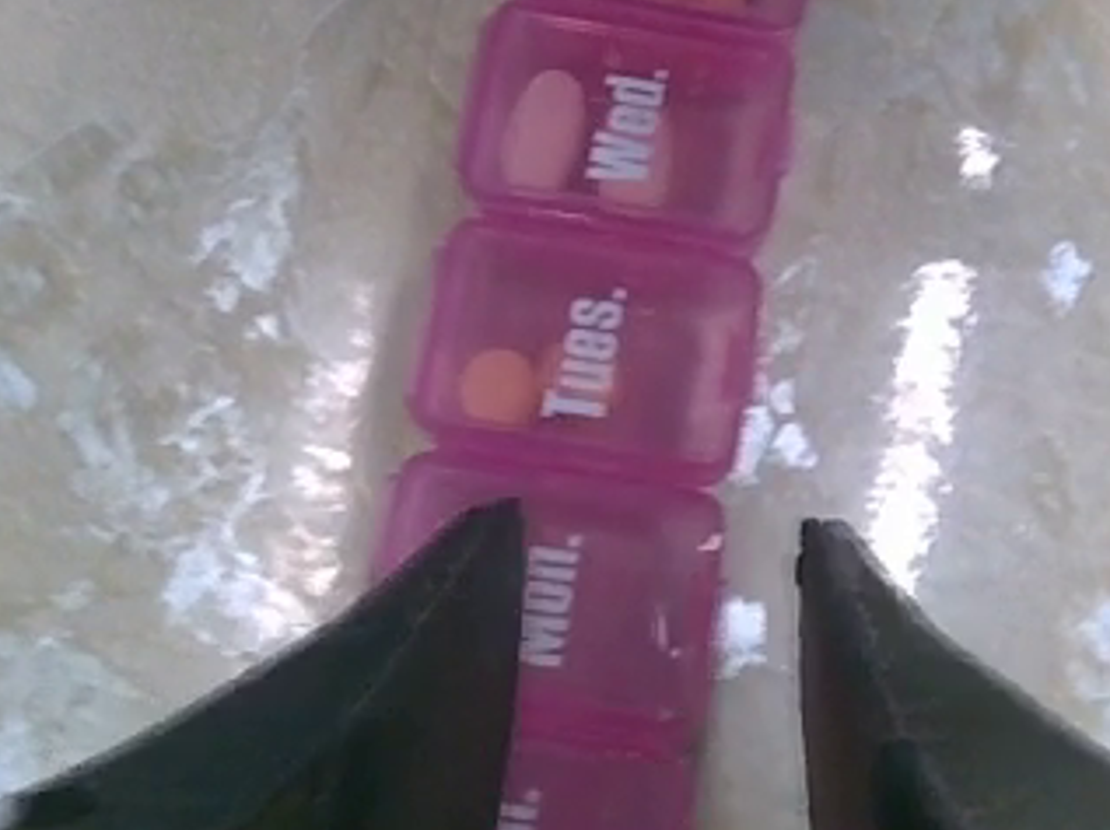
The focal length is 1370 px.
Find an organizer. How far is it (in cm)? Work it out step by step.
Location: (590, 334)
Opposite edges: (431, 292), (753, 341)
Span in pixels = sqrt((753 - 431)^2 + (341 - 292)^2) = 326 px
Real span ≈ 3.9 cm
Depth = focal length * real span / span in pixels = 1370 * 3.9 / 326 = 16.4 cm
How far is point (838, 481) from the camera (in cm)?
18.5
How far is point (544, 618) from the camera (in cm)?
15.6
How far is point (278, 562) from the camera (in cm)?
17.2
